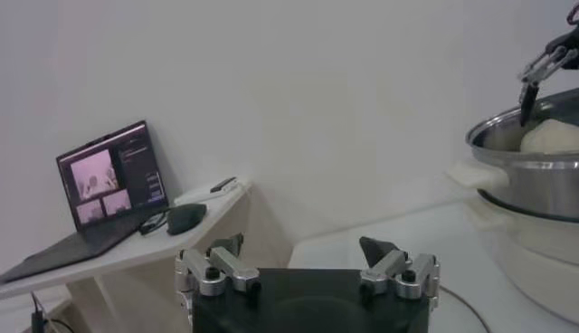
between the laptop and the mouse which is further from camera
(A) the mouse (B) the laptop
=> (B)
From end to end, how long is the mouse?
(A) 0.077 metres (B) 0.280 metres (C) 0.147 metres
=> (A)
